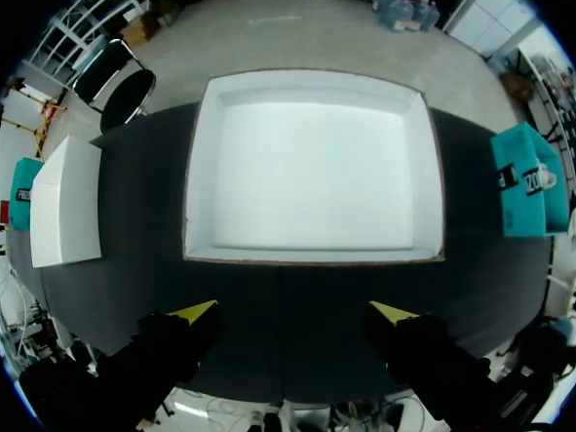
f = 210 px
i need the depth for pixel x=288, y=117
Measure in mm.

359 mm

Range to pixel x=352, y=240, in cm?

34 cm

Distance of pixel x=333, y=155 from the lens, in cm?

35 cm

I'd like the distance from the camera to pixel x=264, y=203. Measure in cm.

35 cm

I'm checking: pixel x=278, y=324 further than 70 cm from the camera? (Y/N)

N

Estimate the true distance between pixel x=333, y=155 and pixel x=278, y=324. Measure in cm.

32 cm

